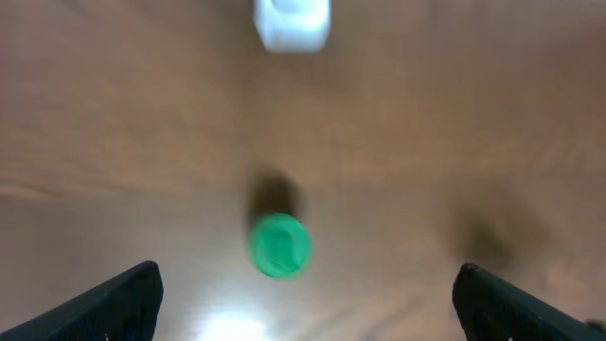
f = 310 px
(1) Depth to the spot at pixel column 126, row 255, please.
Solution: 36.3 centimetres
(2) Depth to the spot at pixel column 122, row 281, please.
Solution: 8.3 centimetres
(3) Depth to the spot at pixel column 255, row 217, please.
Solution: 40.0 centimetres
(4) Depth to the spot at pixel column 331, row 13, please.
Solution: 44.5 centimetres
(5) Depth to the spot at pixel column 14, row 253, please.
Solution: 33.9 centimetres
